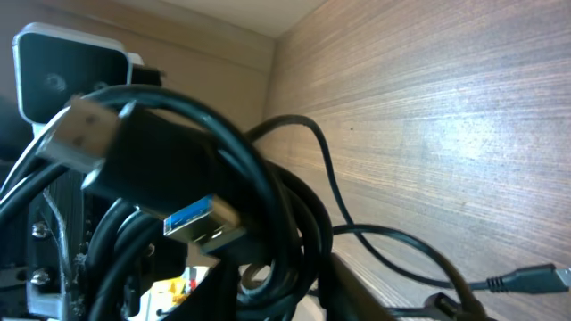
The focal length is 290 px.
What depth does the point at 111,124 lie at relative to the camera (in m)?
0.08

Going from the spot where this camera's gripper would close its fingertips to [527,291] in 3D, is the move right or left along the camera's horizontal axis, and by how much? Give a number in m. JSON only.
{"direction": "right", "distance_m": 0.206}

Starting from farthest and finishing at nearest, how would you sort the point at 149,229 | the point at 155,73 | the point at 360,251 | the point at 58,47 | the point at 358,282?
1. the point at 360,251
2. the point at 155,73
3. the point at 58,47
4. the point at 149,229
5. the point at 358,282

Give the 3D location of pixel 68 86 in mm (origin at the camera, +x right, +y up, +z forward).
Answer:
(-101, 35, 135)

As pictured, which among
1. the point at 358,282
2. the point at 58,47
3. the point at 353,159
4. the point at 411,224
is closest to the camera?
the point at 358,282

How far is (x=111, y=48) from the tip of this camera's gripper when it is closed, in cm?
12.7

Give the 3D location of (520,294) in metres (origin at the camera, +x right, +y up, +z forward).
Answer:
(0.207, -0.117, 0.249)

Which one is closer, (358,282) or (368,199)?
(358,282)

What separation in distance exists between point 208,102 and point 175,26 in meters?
0.24

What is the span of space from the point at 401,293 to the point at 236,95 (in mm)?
742

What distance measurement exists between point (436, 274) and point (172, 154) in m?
0.34

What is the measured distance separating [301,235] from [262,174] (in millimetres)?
26

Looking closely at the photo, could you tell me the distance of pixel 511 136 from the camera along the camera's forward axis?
10.71 inches

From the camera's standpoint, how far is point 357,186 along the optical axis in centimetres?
47.2

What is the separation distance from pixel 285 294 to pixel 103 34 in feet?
3.10

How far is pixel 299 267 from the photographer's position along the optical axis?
0.09 m

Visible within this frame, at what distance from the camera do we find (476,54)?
314mm

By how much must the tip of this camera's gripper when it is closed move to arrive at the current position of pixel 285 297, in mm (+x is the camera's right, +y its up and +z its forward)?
(1, -11, 1)

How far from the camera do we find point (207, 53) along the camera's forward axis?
2.909ft

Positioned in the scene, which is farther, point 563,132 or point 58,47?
point 563,132

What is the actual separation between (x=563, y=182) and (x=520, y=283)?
0.303 ft

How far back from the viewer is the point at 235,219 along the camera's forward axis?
0.08 meters

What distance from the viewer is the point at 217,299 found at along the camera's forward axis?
0.07 metres

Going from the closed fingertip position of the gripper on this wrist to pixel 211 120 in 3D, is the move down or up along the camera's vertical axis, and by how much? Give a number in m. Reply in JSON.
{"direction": "up", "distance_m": 0.046}

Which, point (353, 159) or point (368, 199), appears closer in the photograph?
point (368, 199)

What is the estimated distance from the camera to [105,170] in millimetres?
75

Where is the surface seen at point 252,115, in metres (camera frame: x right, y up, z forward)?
(-0.100, 0.146, 0.953)
